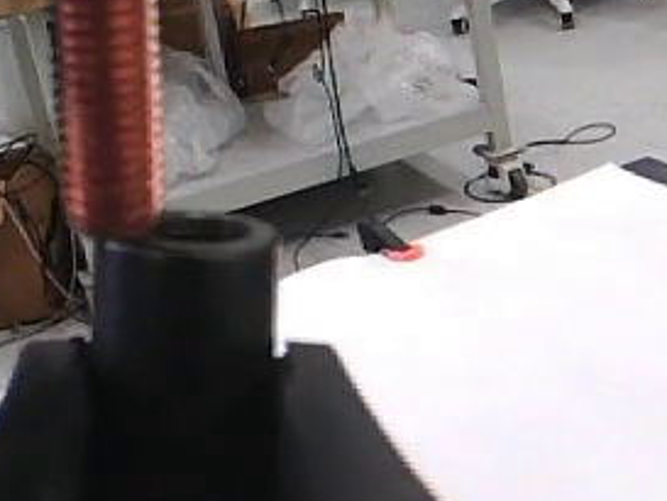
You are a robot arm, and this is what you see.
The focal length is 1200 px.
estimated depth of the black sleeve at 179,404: 0.10 metres
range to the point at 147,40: 0.10 metres
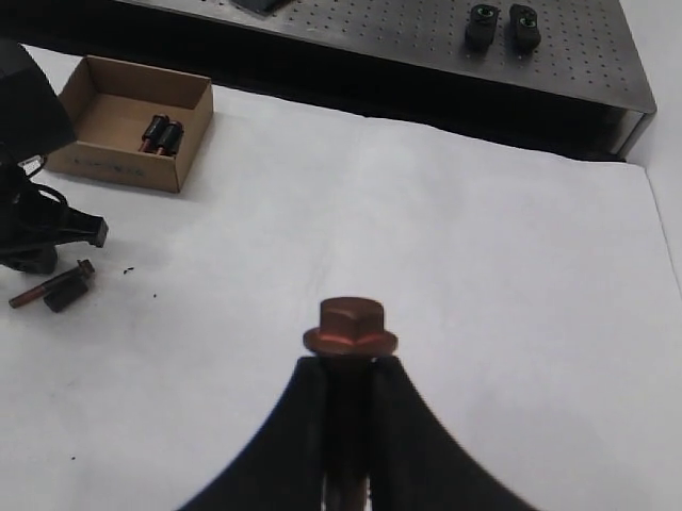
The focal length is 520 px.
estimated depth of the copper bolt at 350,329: 0.10 metres
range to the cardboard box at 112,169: 0.56 metres
